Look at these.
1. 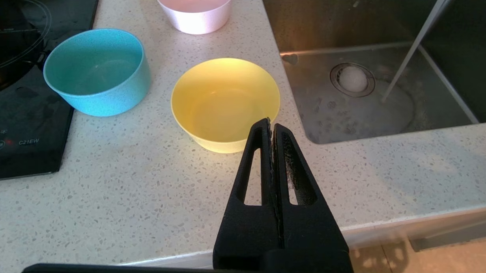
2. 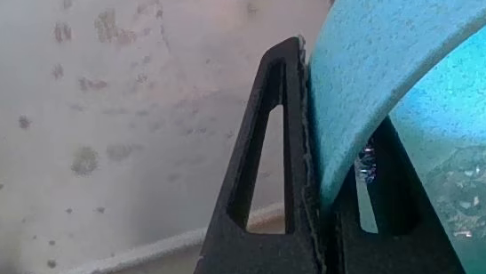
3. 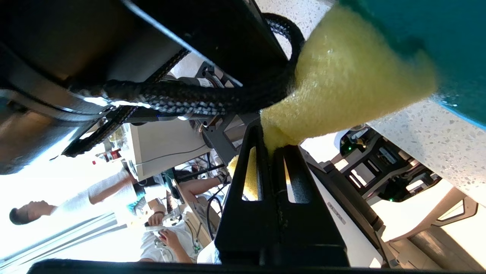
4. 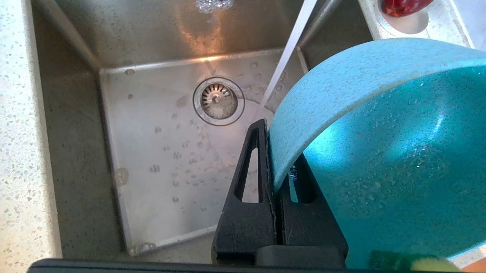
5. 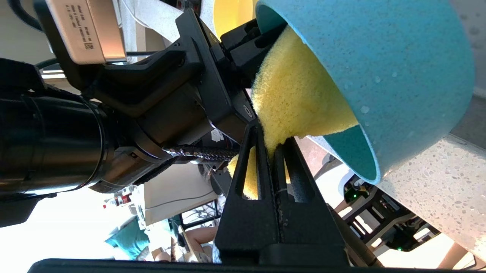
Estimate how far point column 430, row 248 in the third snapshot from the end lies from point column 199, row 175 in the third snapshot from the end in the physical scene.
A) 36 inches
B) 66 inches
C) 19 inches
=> B) 66 inches
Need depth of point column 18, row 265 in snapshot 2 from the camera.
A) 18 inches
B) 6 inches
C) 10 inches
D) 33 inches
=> A) 18 inches
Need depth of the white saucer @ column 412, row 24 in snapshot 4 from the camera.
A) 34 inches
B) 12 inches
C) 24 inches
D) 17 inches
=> D) 17 inches
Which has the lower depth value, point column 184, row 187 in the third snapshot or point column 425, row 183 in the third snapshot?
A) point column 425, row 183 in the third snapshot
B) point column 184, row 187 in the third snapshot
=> A) point column 425, row 183 in the third snapshot
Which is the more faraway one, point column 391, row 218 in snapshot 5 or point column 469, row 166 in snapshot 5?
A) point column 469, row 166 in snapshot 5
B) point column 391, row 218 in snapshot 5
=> B) point column 391, row 218 in snapshot 5
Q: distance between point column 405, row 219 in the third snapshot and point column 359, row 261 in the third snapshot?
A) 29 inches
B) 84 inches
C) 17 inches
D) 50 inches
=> A) 29 inches
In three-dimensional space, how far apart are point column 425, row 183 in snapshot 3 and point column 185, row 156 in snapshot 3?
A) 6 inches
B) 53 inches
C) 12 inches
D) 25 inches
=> B) 53 inches
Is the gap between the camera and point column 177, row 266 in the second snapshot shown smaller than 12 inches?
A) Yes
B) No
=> B) No
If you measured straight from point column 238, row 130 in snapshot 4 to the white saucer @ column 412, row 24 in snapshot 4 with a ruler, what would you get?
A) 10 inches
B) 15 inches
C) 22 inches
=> B) 15 inches
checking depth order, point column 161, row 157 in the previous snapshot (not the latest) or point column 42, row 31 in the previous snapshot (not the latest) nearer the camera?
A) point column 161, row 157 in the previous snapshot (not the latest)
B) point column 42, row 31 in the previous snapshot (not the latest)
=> B) point column 42, row 31 in the previous snapshot (not the latest)
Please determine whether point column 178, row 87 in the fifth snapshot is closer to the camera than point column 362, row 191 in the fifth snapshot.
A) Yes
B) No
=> A) Yes
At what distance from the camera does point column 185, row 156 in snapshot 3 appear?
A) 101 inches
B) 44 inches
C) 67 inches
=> C) 67 inches
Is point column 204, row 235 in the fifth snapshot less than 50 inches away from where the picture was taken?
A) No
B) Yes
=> A) No
